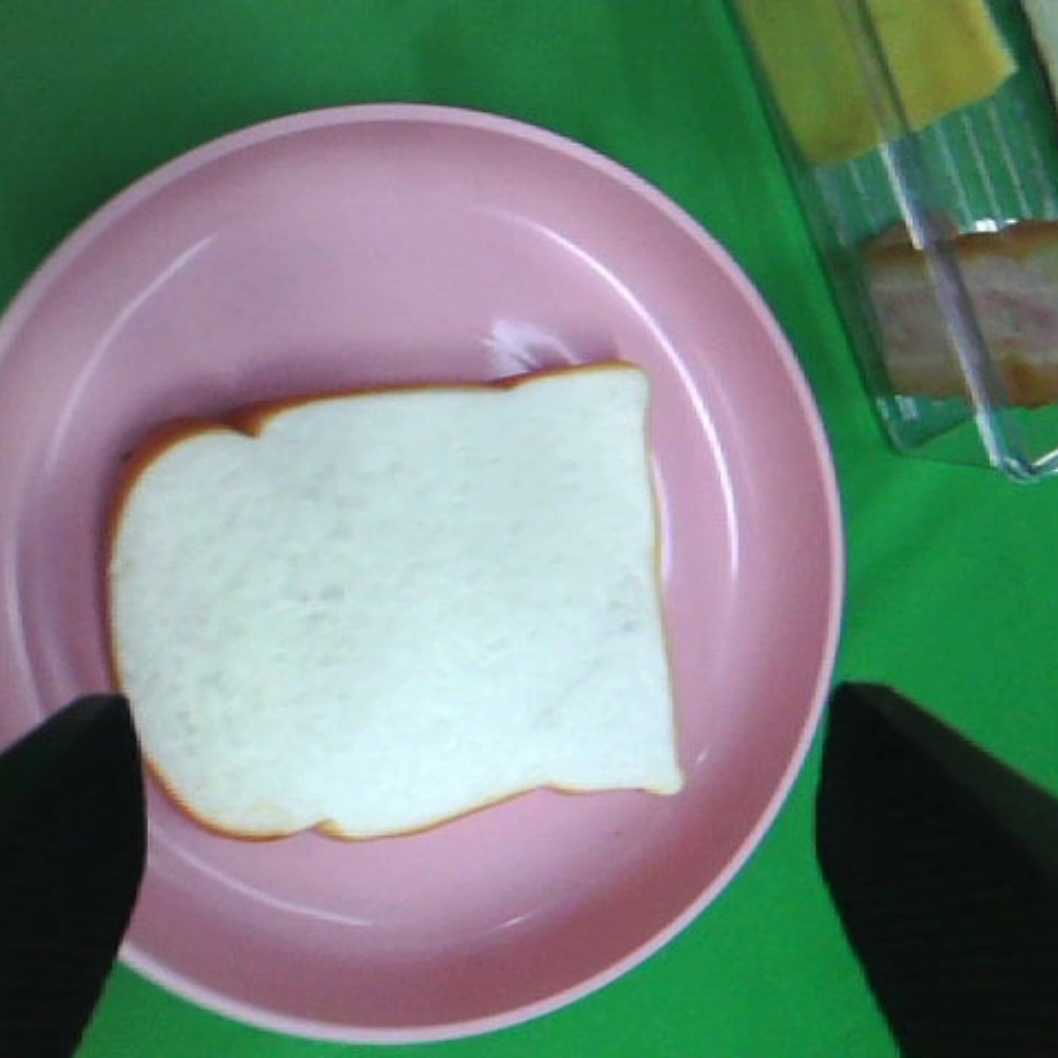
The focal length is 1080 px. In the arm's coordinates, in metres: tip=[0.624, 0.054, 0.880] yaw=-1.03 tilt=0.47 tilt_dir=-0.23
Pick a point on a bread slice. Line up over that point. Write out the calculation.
Bread slice: at (386, 622)
Going straight down, the gripper lands at: (281, 608)
Offset right in the image ≈ 0.023 m
Offset up in the image ≈ -0.003 m
Image right, in the arm's axes = (cos(yaw), sin(yaw)) = (cos(-1.03), sin(-1.03)) = (0.515, -0.857)
Image up, in the arm's axes = (-sin(yaw), cos(yaw)) = (0.857, 0.515)
Move = offset right * image right + offset up * image up = 0.023 * (0.515, -0.857) + (-0.003) * (0.857, 0.515) = (0.009, -0.021) m
New position = tip + move = (0.624, 0.054) + (0.009, -0.021) = (0.633, 0.033) m
Length of the move = sqrt(0.009^2 + (-0.021)^2) = 0.023 m
Lined up to begin with (within 0.02 m)? 0.023 >= 0.02, so no
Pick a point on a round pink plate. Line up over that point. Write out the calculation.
Round pink plate: at (353, 243)
Going straight down, the gripper lands at: (281, 608)
Offset right in the image ≈ 0.019 m
Offset up in the image ≈ 0.082 m
Image right, in the arm's axes = (cos(yaw), sin(yaw)) = (cos(-1.03), sin(-1.03)) = (0.515, -0.857)
Image up, in the arm's axes = (-sin(yaw), cos(yaw)) = (0.857, 0.515)
Move = offset right * image right + offset up * image up = 0.019 * (0.515, -0.857) + 0.082 * (0.857, 0.515) = (0.080, 0.026) m
New position = tip + move = (0.624, 0.054) + (0.080, 0.026) = (0.704, 0.080) m
Length of the move = sqrt(0.080^2 + 0.026^2) = 0.084 m
Lined up to begin with (within 0.02 m)? 0.084 >= 0.02, so no
